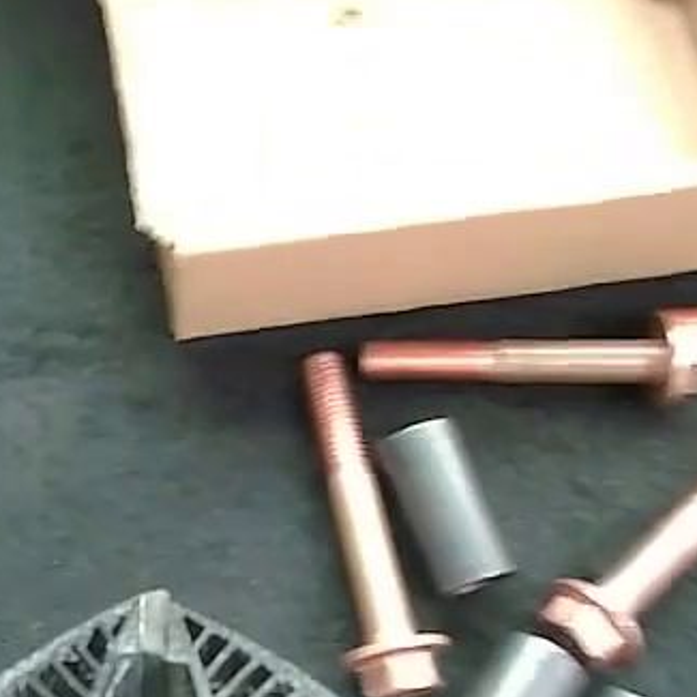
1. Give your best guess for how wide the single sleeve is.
About 1.7 centimetres across.
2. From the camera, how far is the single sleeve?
It's 20.2 centimetres away.
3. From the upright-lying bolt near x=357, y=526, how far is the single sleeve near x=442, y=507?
Around 1.8 centimetres.
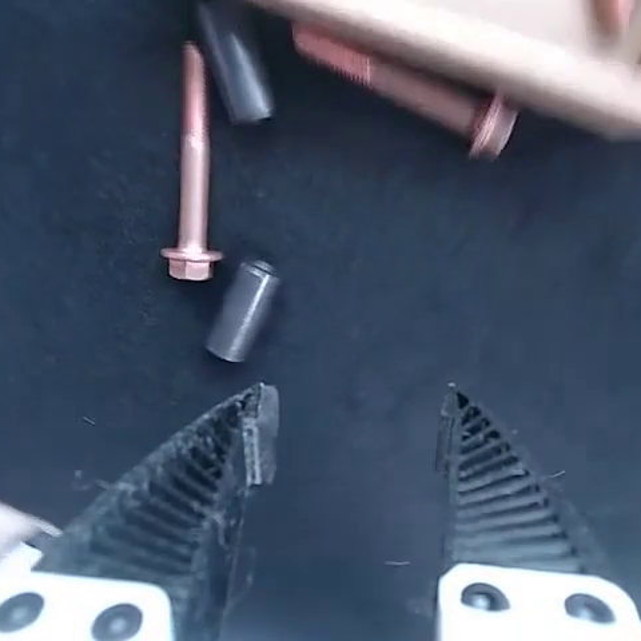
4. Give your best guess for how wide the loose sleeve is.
About 1.7 centimetres across.
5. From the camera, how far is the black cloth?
It's 22.2 centimetres away.
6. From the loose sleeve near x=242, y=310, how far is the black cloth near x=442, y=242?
Around 7.7 centimetres.
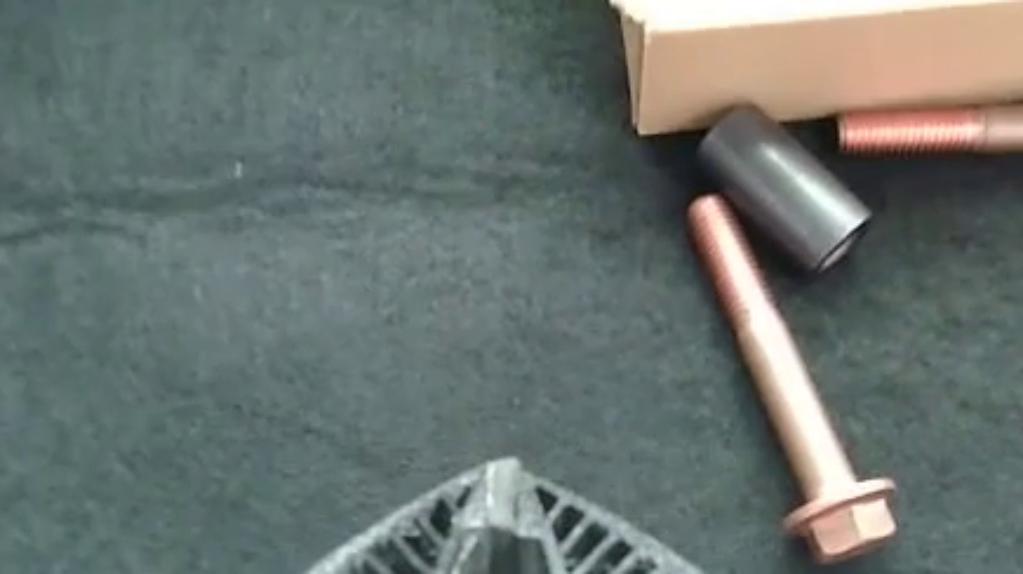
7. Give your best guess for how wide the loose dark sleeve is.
About 1.9 centimetres across.
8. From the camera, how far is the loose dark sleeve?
It's 21.7 centimetres away.
